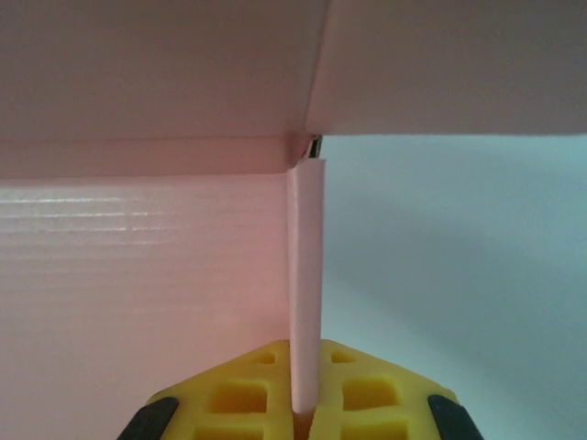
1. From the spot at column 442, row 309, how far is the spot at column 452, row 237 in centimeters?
8 centimetres.
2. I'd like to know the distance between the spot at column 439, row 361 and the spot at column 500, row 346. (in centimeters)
5 centimetres.
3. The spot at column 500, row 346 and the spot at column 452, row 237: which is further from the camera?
The spot at column 452, row 237.
